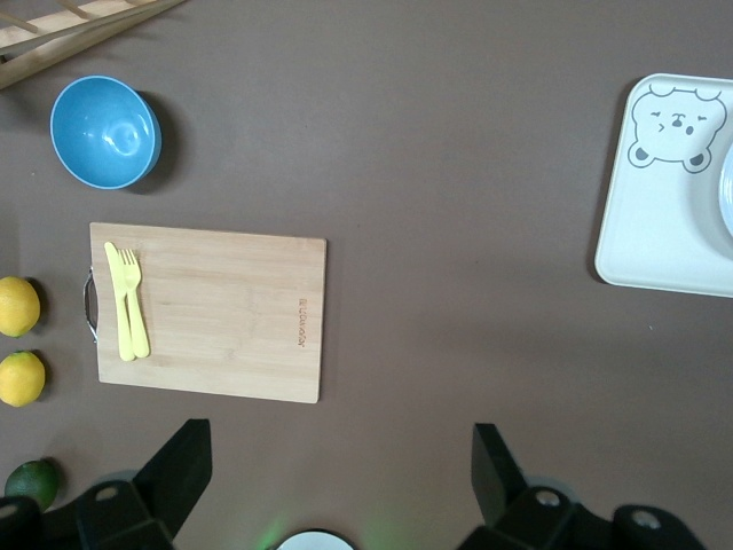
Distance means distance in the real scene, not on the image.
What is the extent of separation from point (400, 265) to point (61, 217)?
0.481m

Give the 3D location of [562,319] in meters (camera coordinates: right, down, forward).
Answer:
(0.266, 0.054, 0.610)

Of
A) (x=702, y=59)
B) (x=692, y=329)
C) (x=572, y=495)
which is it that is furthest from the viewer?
(x=572, y=495)

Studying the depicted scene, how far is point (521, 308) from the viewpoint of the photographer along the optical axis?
24.04 inches

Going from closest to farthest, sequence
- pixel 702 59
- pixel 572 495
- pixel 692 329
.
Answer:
pixel 702 59 → pixel 692 329 → pixel 572 495

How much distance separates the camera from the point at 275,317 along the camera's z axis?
618 millimetres

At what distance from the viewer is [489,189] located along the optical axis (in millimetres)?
583

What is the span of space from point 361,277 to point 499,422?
0.958 ft

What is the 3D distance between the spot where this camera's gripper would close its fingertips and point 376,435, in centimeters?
52.2

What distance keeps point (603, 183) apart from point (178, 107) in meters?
0.566

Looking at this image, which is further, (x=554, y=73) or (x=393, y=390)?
(x=393, y=390)

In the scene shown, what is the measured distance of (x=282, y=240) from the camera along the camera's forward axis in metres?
0.597

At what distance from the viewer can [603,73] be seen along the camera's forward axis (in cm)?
54.9

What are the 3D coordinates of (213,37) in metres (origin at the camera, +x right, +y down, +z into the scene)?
(-0.200, -0.311, 0.563)

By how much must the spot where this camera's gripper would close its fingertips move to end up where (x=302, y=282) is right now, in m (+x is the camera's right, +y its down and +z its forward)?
(-0.081, -0.059, 0.442)

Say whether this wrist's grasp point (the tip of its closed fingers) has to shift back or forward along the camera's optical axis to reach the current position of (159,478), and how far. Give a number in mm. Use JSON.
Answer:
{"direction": "back", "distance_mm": 50}

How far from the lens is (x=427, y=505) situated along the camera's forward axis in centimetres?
67.6

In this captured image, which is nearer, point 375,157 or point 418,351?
point 375,157

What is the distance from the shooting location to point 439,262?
1.984 feet

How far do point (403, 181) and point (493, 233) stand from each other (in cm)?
13.8

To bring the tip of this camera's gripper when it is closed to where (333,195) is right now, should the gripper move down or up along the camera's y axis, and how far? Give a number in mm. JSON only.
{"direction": "up", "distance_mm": 175}

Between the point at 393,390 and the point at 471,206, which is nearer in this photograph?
the point at 471,206

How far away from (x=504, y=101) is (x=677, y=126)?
0.219 meters

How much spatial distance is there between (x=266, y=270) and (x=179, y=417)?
0.273 meters

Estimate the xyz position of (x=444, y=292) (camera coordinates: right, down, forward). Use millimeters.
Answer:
(103, 18, 612)

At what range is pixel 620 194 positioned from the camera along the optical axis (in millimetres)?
573

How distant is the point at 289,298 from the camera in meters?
0.611
